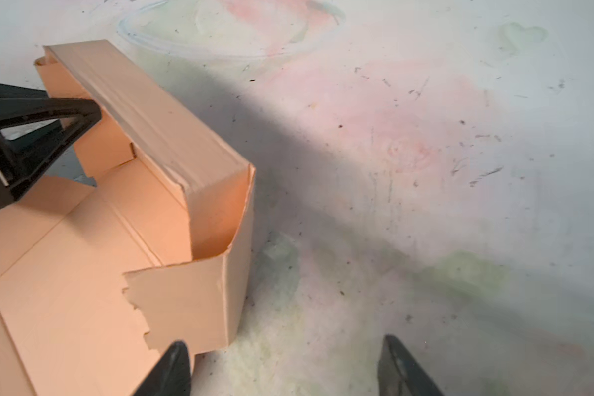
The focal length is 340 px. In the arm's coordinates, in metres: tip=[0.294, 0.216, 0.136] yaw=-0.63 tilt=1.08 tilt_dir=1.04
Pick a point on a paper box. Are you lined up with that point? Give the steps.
Paper box: pixel (24, 374)
Spot straight below the gripper: (315, 384)
Gap right in the image ≈ -0.195 m
Gap up in the image ≈ 0.008 m
Image right, in the arm's axes = (cos(yaw), sin(yaw)) = (cos(-0.63), sin(-0.63)) = (0.808, -0.589)
Image up, in the arm's axes = (-sin(yaw), cos(yaw)) = (0.589, 0.808)
Move = gap right × image right + gap up × image up = -0.195 × (0.808, -0.589) + 0.008 × (0.589, 0.808) = (-0.153, 0.121) m
New position = tip + move = (0.294, 0.216) + (-0.153, 0.121) = (0.141, 0.337) m
Length of the move = √((-0.153)² + 0.121²) = 0.195 m
Lined up (within 0.02 m)? 0.195 ≥ 0.02, so no
